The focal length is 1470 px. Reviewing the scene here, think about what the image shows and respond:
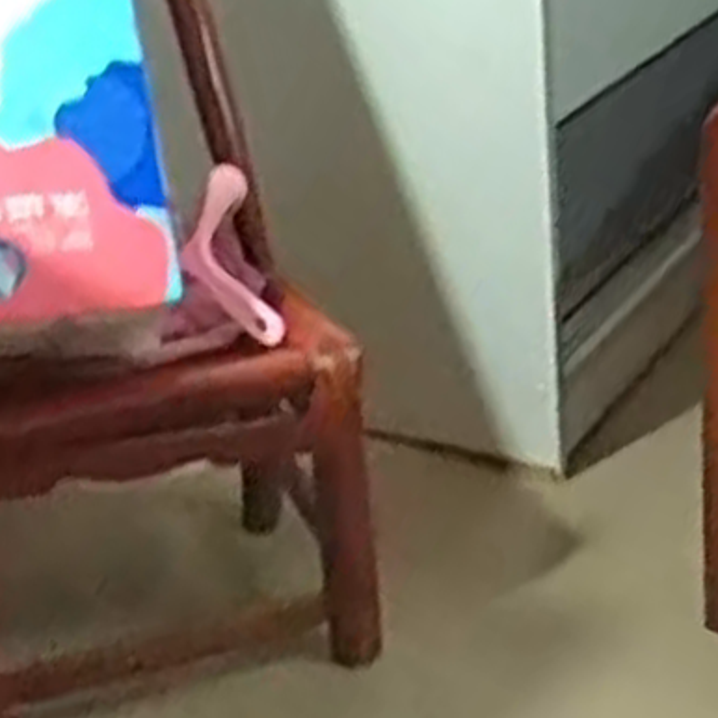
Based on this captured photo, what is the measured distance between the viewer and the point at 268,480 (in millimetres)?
1343

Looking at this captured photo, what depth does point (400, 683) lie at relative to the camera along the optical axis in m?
1.231

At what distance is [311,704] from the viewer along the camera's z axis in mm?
1214

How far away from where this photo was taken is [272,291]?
1.218 metres

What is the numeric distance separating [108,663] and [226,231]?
391mm

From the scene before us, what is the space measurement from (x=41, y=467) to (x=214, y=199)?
0.267 m

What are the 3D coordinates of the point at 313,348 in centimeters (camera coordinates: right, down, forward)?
(-3.8, -0.9, 119.0)

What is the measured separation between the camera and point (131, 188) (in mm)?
1126

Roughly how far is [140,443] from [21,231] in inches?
8.45

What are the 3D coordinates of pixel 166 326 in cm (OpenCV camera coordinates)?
(-16.3, -2.8, 122.8)

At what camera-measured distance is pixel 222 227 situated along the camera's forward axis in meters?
1.248

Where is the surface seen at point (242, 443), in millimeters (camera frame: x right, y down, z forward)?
(-102, 73, 1268)

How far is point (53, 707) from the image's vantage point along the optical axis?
1290mm

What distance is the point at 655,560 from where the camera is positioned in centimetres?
149.3

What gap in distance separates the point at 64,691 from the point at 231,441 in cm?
26.5

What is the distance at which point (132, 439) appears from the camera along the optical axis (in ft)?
3.943
